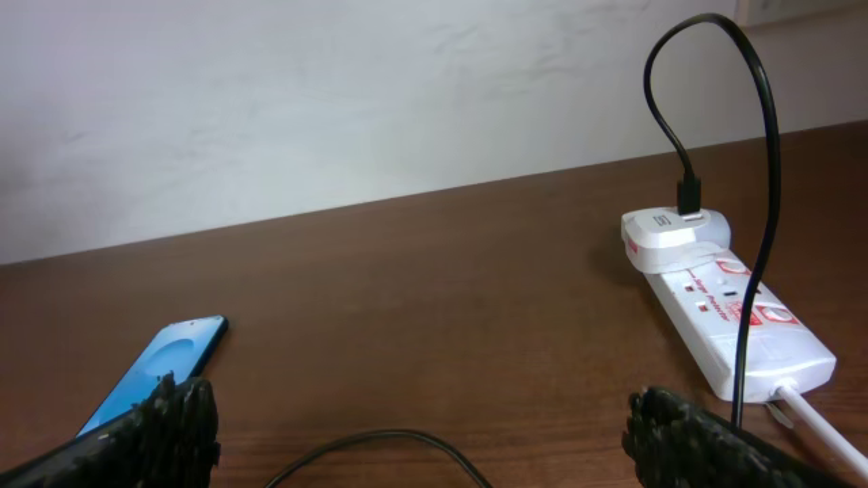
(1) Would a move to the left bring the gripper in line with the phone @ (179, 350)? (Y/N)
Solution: Y.
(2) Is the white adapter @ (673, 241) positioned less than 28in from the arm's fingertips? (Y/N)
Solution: Y.
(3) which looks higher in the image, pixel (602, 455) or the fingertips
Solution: The fingertips are higher in the image.
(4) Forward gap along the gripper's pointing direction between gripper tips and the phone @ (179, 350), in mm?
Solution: I'd say 253mm.
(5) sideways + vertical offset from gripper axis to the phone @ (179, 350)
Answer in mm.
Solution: In the gripper's frame, pointing the fingers straight at the phone @ (179, 350) calls for a shift of 234mm to the left and 188mm down.
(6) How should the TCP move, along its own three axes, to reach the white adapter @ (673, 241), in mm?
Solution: Move the gripper 180mm to the right, 64mm down and 228mm forward.
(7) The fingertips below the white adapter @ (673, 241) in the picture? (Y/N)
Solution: Y.
